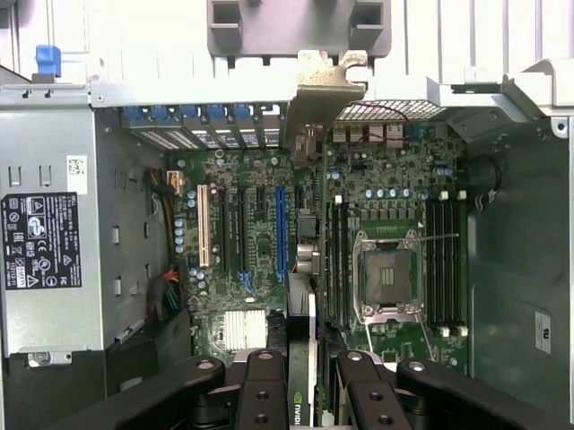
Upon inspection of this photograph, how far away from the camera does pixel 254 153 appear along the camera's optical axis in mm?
382

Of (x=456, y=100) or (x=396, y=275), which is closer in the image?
(x=456, y=100)

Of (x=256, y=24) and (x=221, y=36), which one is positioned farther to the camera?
(x=256, y=24)

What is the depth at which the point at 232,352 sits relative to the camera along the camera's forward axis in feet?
1.25

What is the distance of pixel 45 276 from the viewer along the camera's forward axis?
9.22 inches

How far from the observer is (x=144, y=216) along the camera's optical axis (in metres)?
0.32

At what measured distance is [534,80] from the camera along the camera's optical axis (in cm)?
24.1

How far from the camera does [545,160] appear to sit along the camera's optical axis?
26.5cm

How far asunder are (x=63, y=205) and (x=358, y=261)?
0.28 m

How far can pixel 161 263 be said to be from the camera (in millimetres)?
359

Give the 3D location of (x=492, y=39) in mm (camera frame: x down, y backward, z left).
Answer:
(-209, -406, -240)

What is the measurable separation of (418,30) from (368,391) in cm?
43.1

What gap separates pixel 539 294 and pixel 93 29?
51.3 centimetres

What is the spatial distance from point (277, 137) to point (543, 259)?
0.24 m

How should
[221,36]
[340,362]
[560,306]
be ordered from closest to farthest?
[340,362] < [560,306] < [221,36]

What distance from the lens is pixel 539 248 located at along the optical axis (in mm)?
277

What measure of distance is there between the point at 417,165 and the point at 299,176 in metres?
0.13

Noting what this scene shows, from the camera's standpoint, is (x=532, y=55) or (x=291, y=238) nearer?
(x=291, y=238)

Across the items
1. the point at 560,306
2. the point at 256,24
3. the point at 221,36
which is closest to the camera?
the point at 560,306

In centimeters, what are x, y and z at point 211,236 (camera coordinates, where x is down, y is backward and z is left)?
(1.8, -37.8, 8.0)

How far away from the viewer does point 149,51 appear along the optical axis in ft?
1.29

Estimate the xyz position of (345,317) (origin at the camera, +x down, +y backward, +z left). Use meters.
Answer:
(0.108, -0.385, -0.065)

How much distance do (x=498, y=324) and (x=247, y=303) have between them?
0.826 feet
